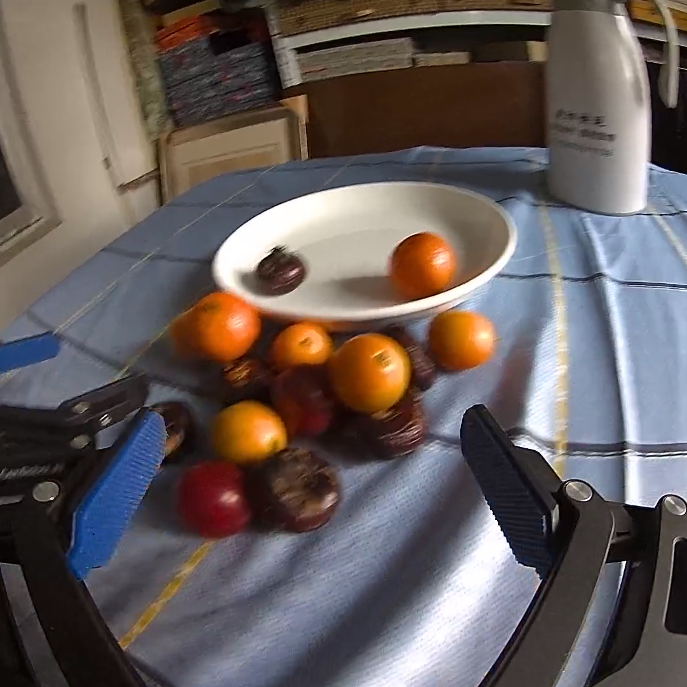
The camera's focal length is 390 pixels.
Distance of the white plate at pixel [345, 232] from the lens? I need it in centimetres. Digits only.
39.9
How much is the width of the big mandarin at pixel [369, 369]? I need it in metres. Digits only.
0.037
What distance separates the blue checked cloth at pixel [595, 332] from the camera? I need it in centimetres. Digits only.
21.4
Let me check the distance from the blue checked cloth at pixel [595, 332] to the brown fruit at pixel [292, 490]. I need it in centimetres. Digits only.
21.7
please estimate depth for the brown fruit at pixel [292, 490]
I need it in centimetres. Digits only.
15.3
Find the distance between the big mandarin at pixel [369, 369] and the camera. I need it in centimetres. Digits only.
16.9
